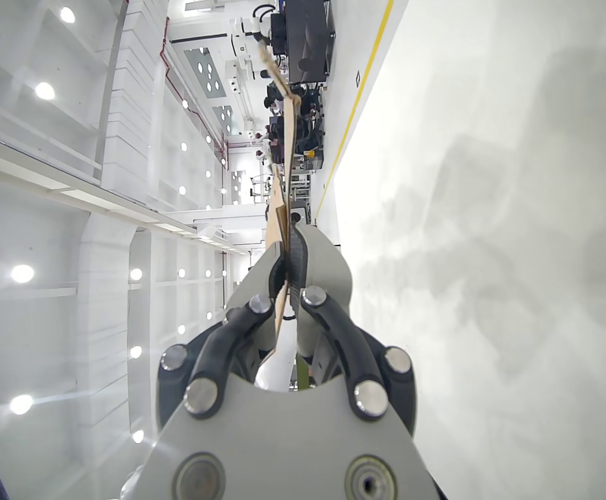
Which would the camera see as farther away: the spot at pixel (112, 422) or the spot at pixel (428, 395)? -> The spot at pixel (112, 422)
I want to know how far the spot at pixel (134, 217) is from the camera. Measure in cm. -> About 438cm
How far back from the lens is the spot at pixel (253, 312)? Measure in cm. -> About 8cm
